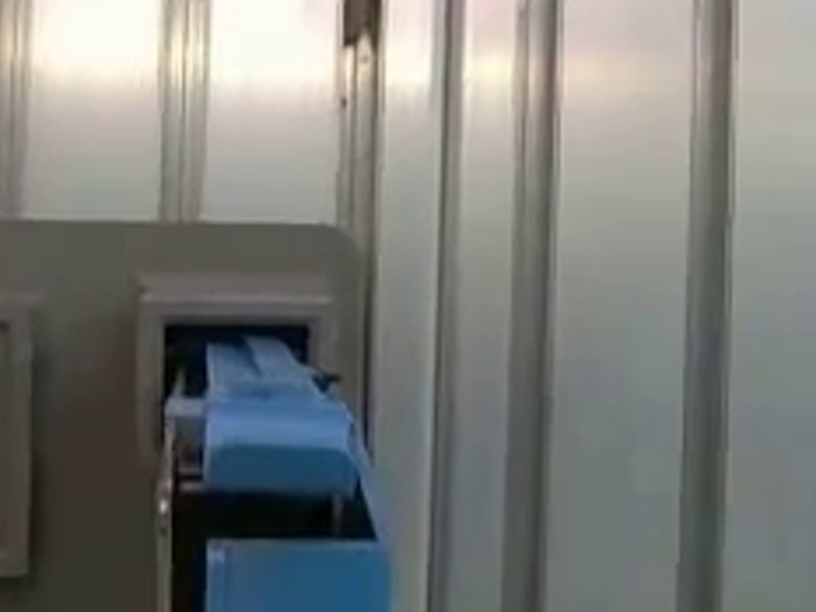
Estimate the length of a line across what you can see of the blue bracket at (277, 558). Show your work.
True size ≈ 2.0 cm
Edge pixels: (203, 561), (385, 554)
Size in pixels = √((385 − 203)² + (561 − 554)²) = 182 px
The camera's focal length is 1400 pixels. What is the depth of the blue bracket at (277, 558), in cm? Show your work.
Distance from the camera = focal length × true size ÷ size in pixels = 1400 × 2.0 ÷ 182 = 15.4 cm
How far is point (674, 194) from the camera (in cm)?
31.6
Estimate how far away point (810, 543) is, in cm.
31.4
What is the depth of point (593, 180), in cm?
31.6
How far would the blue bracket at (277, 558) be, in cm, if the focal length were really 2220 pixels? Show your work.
Distance from the camera = focal length × true size ÷ size in pixels = 2220 × 2.0 ÷ 182 = 24.4 cm
